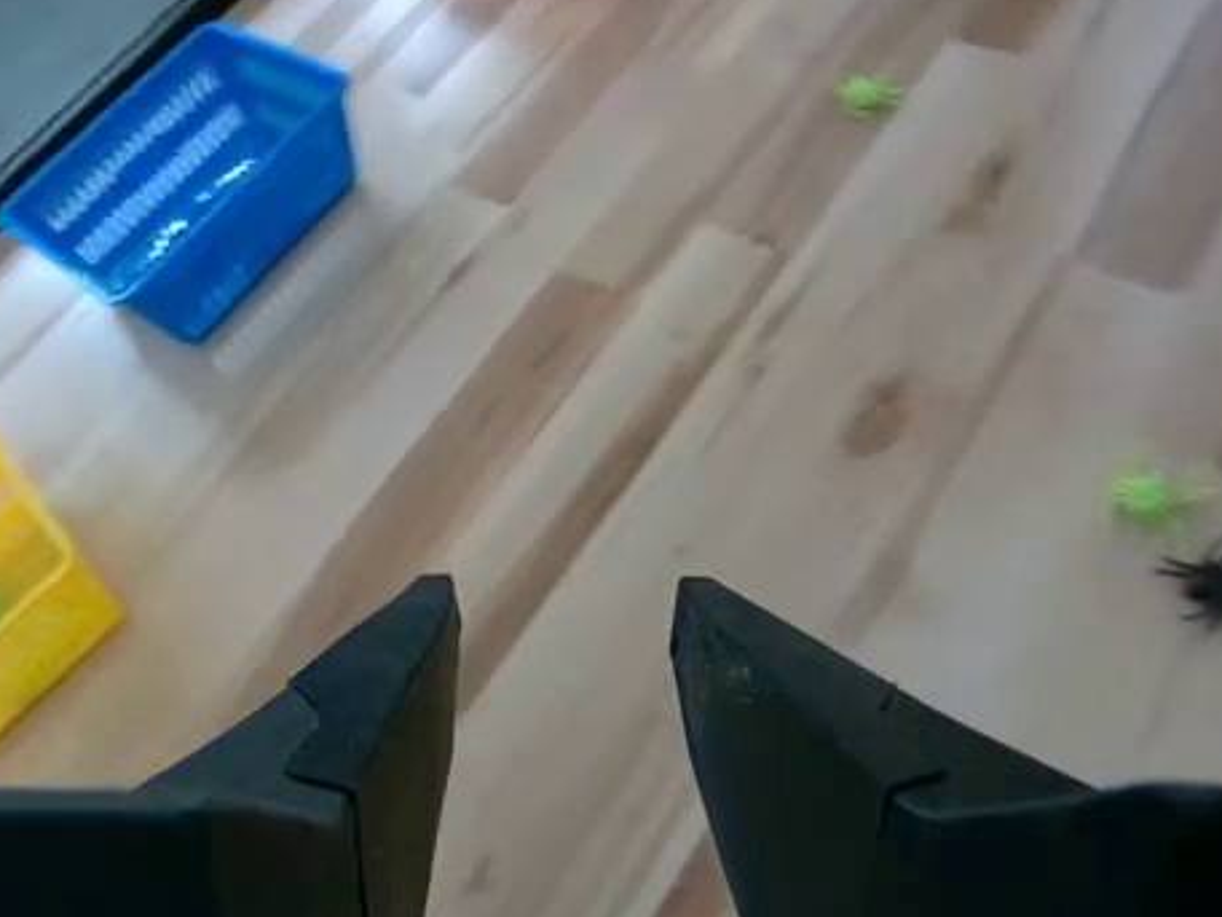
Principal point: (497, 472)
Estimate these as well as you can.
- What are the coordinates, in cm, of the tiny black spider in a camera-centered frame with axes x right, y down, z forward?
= [22.7, 3.4, 26.9]
